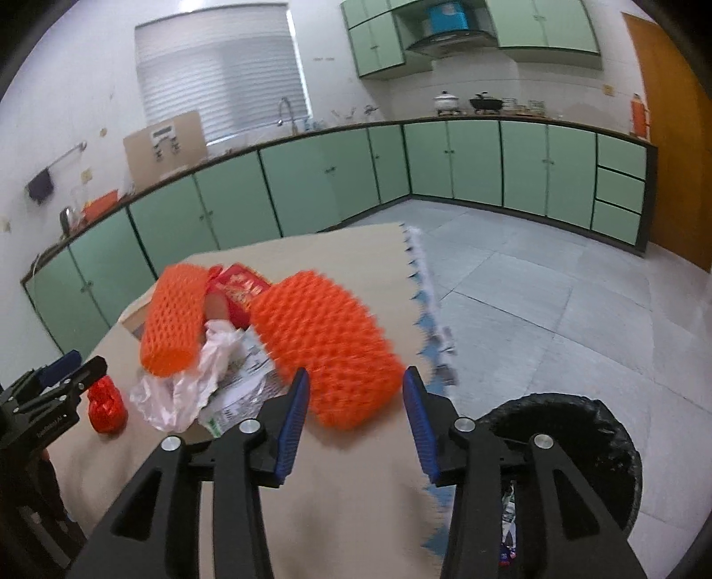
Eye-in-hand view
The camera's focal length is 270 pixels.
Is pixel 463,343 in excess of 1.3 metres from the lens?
Nope.

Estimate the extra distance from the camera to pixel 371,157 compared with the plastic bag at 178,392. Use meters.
1.862 metres.

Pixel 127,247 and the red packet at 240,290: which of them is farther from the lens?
Pixel 127,247.

